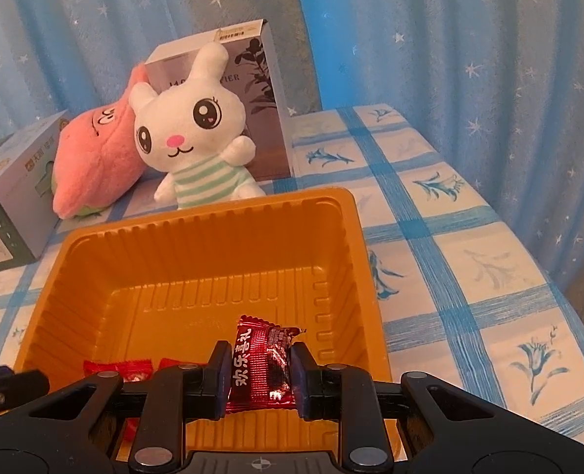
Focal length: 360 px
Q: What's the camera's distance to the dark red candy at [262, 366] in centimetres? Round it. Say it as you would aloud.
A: thirteen centimetres
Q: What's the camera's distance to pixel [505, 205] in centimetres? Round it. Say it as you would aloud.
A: sixty-three centimetres
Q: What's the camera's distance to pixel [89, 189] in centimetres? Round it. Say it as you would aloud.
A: forty centimetres
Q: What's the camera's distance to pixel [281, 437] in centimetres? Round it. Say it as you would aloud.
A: twenty-two centimetres
